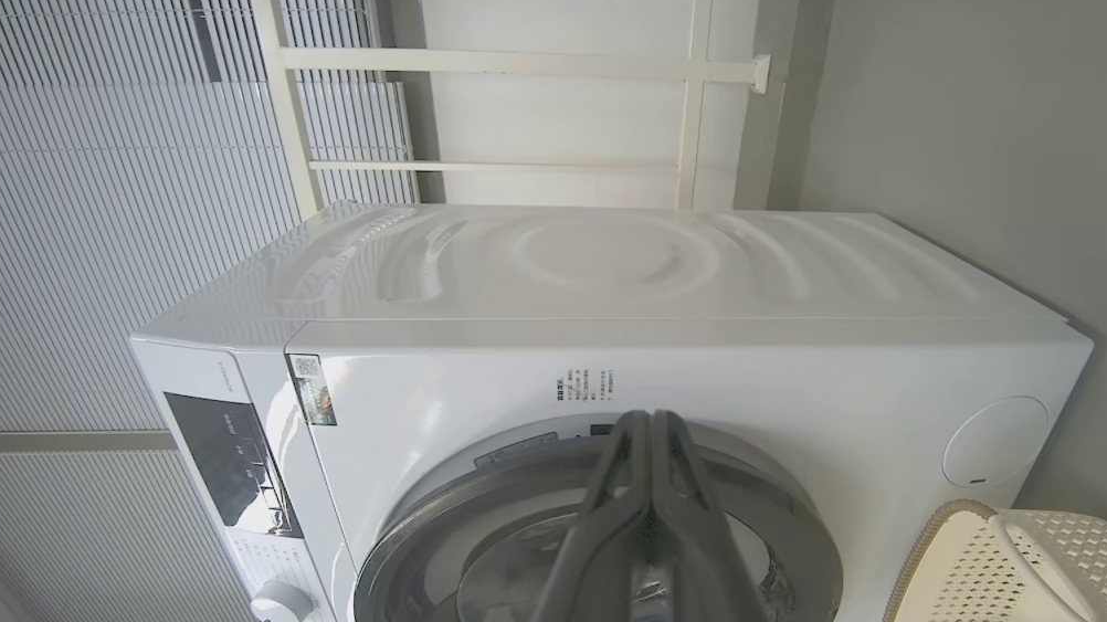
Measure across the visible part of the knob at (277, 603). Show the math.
Actual span ≈ 5.0 cm
Opposite edges: (257, 593), (305, 618)
Span in the image = √((305 − 257)² + (618 − 593)²) = 54 px
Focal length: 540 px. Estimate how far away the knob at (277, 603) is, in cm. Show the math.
Depth = focal length × actual span ÷ span in the image = 540 × 5.0 ÷ 54 = 50.0 cm
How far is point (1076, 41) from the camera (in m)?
0.477
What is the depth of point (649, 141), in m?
1.129
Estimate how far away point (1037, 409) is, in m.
0.471
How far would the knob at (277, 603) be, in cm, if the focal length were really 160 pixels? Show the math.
Depth = focal length × actual span ÷ span in the image = 160 × 5.0 ÷ 54 = 14.8 cm
